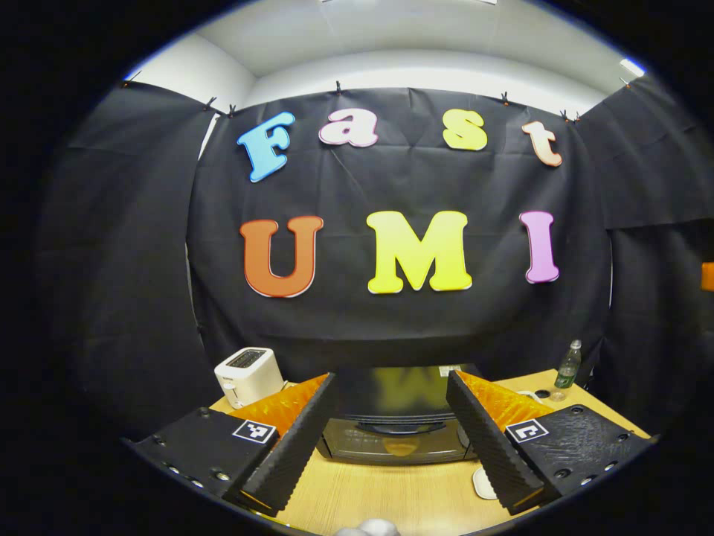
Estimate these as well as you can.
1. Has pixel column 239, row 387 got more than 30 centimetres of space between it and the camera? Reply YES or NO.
YES
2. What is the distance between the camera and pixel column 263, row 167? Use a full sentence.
Seen from the camera, pixel column 263, row 167 lies at a depth of 77.9 centimetres.
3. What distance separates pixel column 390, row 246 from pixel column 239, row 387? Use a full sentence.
From pixel column 390, row 246 to pixel column 239, row 387 it is 62.1 centimetres.
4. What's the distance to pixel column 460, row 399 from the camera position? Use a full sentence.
Measured from the camera, pixel column 460, row 399 is 10.2 centimetres away.
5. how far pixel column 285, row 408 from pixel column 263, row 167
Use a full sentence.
The vector from pixel column 285, row 408 to pixel column 263, row 167 has a length of 91.0 centimetres.
